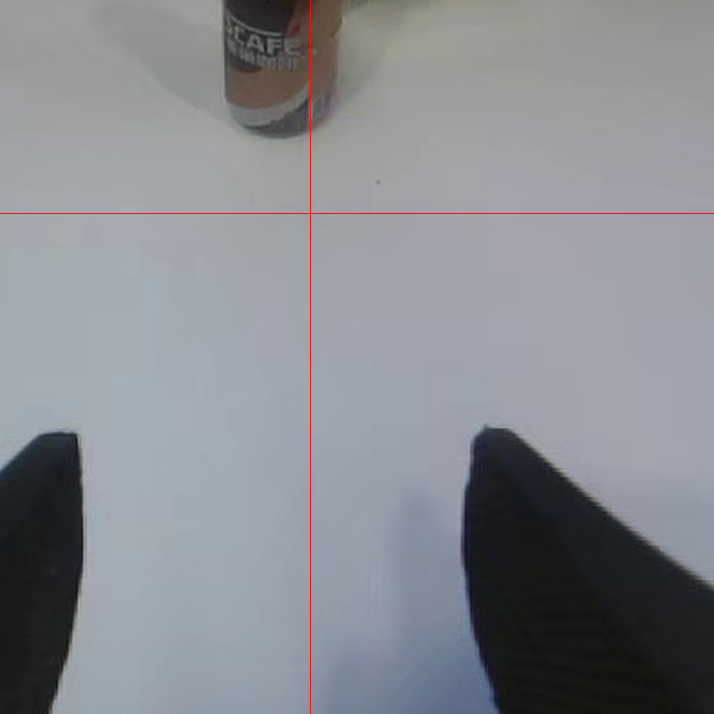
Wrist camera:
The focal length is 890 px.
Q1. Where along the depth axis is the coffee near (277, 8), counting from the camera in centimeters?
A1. The coffee near (277, 8) appears at a camera distance of 39.8 cm.

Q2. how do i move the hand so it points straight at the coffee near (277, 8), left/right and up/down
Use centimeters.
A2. Pointing the fingers straight at the coffee near (277, 8) calls for a shift of 0.5 cm right and 3.5 cm up.

